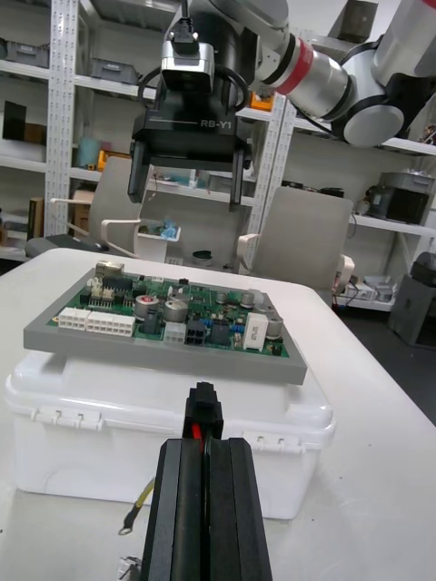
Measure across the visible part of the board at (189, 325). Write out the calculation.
Physical size ≈ 19.5 cm
Edge pixels: (52, 303), (293, 342)
Size in pixels = √((293 − 52)² + (342 − 303)²) = 244 px
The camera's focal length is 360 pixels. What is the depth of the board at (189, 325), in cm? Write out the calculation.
Depth = focal length × physical size / size in pixels = 360 × 19.5 / 244 = 28.8 cm
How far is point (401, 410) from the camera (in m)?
0.490
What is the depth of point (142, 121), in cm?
35.9
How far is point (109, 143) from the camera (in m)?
2.664
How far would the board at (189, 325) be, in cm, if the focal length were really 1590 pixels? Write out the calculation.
Depth = focal length × physical size / size in pixels = 1590 × 19.5 / 244 = 127.1 cm
